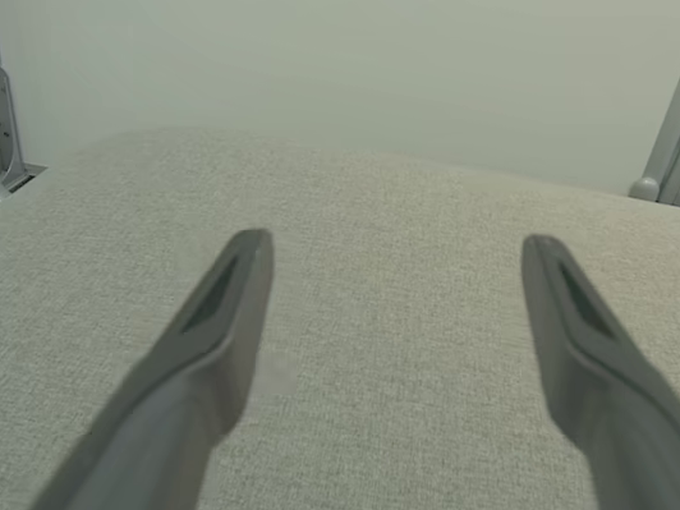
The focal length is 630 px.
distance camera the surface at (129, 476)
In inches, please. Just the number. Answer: 2.7
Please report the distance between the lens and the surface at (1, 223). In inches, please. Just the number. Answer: 16.4
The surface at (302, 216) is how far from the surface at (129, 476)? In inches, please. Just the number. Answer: 14.2
